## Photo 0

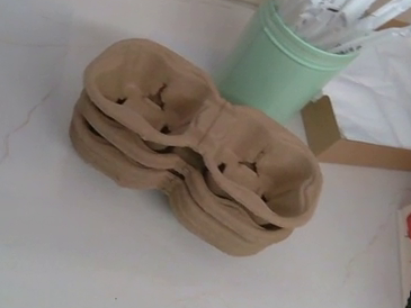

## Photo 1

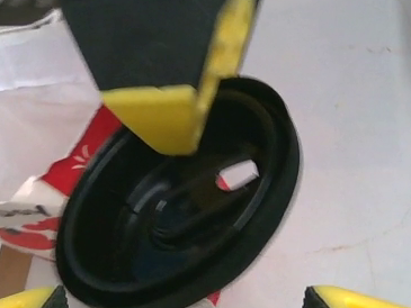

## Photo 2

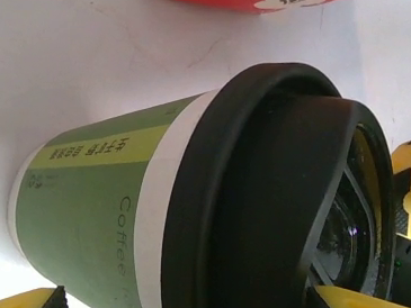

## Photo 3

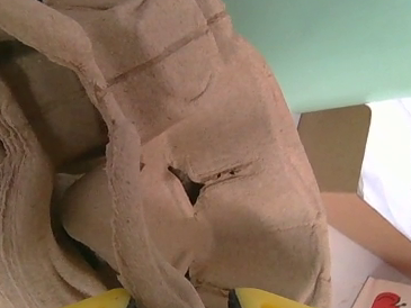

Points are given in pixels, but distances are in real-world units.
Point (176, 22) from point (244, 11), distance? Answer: It comes to 4.3 in.
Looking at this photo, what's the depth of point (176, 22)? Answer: The depth is 4.6 in.
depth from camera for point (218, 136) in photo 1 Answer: That's 6.5 in.
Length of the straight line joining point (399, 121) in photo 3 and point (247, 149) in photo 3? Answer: Best guess: 8.5 in.
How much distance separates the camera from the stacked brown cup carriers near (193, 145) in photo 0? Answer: About 13.5 in from the camera.
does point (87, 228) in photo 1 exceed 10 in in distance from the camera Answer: nope
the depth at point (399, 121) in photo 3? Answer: Looks like 12.8 in.
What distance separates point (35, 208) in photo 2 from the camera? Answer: About 5.7 in.
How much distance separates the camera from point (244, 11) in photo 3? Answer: 8.5 in or so.
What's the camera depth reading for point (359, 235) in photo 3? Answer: That's 13.3 in.
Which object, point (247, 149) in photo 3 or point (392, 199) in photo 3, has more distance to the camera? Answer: Point (392, 199) in photo 3 is further.
